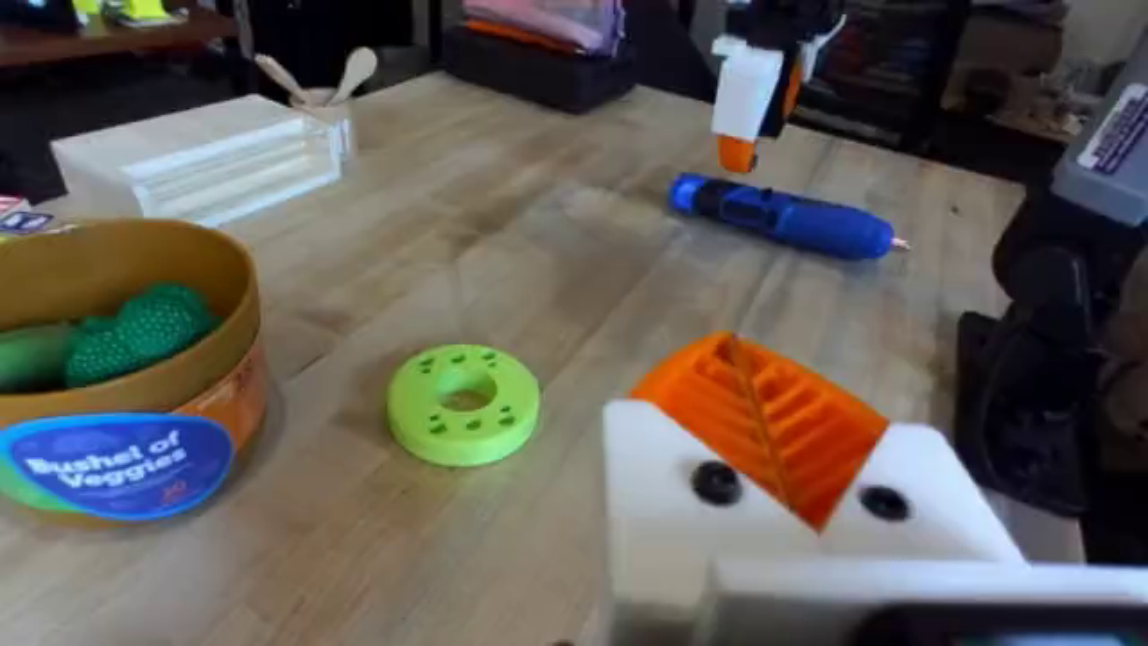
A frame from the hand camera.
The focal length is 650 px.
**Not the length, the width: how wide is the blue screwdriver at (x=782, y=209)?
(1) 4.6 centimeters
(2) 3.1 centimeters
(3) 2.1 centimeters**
1

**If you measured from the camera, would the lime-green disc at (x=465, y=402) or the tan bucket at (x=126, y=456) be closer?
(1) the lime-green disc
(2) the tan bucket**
2

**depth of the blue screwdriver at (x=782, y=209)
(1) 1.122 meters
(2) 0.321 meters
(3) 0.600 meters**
3

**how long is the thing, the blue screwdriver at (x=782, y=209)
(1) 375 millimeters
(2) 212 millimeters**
2

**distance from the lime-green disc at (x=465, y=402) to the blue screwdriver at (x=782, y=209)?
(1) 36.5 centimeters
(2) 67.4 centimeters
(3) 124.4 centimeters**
1

